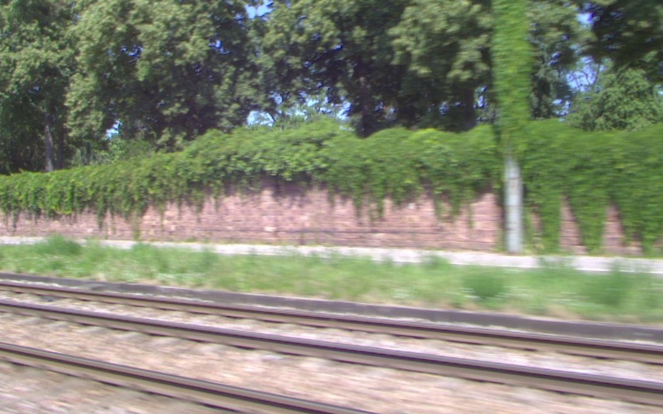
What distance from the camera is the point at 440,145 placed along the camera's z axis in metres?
15.4

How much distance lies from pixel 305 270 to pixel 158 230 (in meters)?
12.5

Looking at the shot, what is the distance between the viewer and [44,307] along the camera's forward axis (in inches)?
316

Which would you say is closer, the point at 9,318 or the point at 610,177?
the point at 9,318

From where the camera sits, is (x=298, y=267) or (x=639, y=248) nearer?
(x=298, y=267)

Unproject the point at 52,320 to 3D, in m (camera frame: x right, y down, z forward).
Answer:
(-3.89, 1.52, 7.95)

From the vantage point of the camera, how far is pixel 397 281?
9.09 m

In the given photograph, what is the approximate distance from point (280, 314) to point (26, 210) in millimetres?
21977

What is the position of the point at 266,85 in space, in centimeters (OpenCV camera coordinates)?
(-280, -497, 2500)

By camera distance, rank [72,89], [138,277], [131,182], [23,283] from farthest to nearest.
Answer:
1. [72,89]
2. [131,182]
3. [23,283]
4. [138,277]

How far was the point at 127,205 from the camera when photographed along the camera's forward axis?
21.7m

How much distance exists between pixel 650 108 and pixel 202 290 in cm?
4791

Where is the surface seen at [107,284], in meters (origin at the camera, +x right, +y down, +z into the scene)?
(-4.16, 1.39, 10.65)

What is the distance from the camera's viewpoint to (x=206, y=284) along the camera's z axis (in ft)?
32.7

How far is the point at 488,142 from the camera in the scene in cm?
1468

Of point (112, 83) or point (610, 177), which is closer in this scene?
point (610, 177)

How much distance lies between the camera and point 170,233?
20.6 metres

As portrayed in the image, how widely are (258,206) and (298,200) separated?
156 centimetres

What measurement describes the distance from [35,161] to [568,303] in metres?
44.9

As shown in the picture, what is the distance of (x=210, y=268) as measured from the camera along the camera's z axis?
11245mm

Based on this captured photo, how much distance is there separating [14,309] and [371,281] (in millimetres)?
5369

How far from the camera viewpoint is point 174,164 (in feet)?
66.8

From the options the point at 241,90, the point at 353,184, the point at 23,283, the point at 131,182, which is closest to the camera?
the point at 23,283
